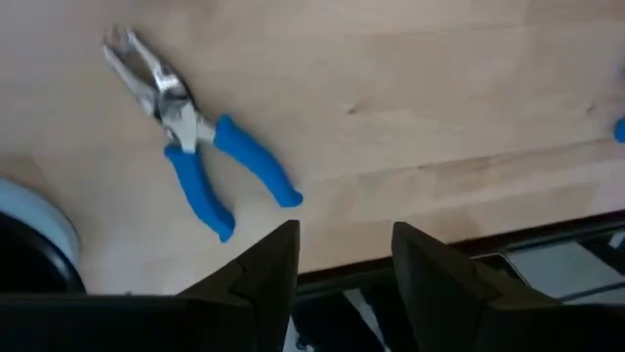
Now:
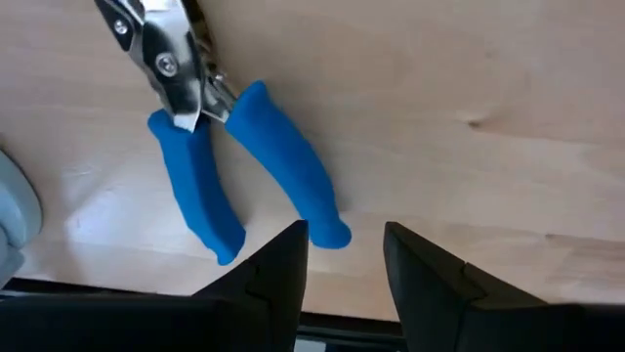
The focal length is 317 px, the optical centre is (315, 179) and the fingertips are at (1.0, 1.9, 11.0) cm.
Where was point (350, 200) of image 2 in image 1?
[296, 176]
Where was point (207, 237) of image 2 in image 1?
[212, 222]
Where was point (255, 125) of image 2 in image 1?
[231, 138]
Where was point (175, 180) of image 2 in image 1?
[186, 187]
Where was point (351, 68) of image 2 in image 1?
[272, 95]
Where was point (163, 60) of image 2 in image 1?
[172, 112]
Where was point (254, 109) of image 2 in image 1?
[227, 128]
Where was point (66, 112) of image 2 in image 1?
[96, 161]
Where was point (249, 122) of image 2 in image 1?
[227, 137]
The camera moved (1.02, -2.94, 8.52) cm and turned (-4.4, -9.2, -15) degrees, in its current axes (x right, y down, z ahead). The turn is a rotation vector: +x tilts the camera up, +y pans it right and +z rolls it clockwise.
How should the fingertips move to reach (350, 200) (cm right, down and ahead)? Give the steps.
Match in image 1: (296, 176)
Lens distortion: small
Corrected for the turn = (296, 176) rotated by (4.4, 9.2, 15) degrees = (351, 154)
Disparity in y = 154 - 200 = -46 px
Pixels from centre = 154 - 179 = -25 px
Depth = (focal length * move down - pixels from centre * move ahead) / disparity = (317 * (-2.94) - (-25) * 8.52) / (-46) = (-931.98 - (-213)) / (-46) = -718.98 / (-46) = 15.6 cm
Right of the camera = (x - centre x) * depth / focal length = (350 - 315) * 15.6 / 317 = 1.7 cm
Down from the camera = (y - centre y) * depth / focal length = (200 - 179) * 15.6 / 317 = 1.0 cm
From the fingertips = (right, down, depth) - fingertips = (1.7, 1.0, 15.6) - (1.0, 1.9, 11.0) = (0.7, -0.9, 4.6) cm
Between the fingers? no
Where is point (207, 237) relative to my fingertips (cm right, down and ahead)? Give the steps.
Match in image 1: (212, 222)
Lens distortion: small
Corrected for the turn = (212, 222) rotated by (4.4, 9.2, 15) degrees = (262, 176)
Disparity in y = 176 - 237 = -61 px
Pixels from centre = 176 - 179 = -3 px
Depth = (focal length * move down - pixels from centre * move ahead) / disparity = (317 * (-2.94) - (-3) * 8.52) / (-61) = (-931.98 - (-25.56)) / (-61) = -906.42 / (-61) = 14.9 cm
Right of the camera = (x - centre x) * depth / focal length = (207 - 315) * 14.9 / 317 = -5.1 cm
Down from the camera = (y - centre y) * depth / focal length = (237 - 179) * 14.9 / 317 = 2.7 cm
From the fingertips = (right, down, depth) - fingertips = (-5.1, 2.7, 14.9) - (1.0, 1.9, 11.0) = (-6.1, 0.8, 3.9) cm
Between the fingers? no
